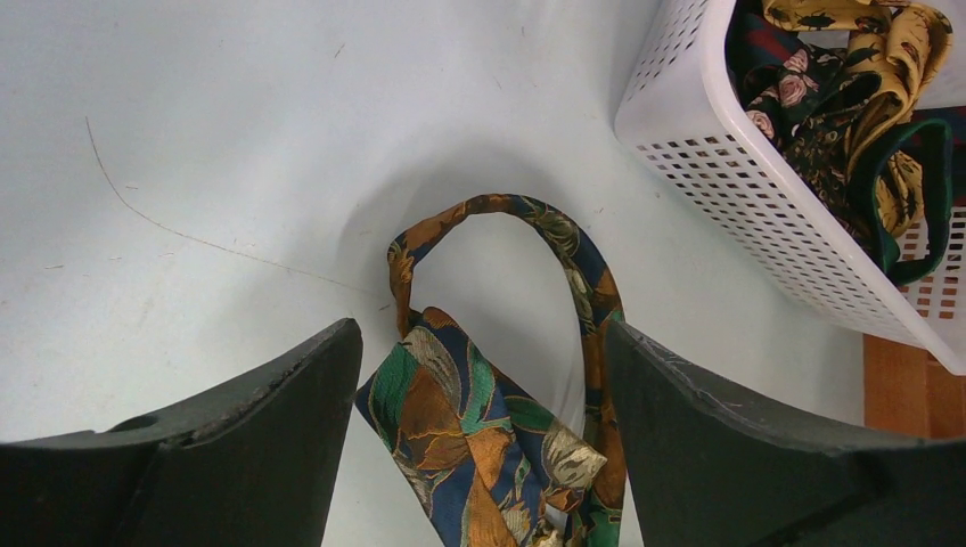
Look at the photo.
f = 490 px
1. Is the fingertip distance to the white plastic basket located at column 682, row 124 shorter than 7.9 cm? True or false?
false
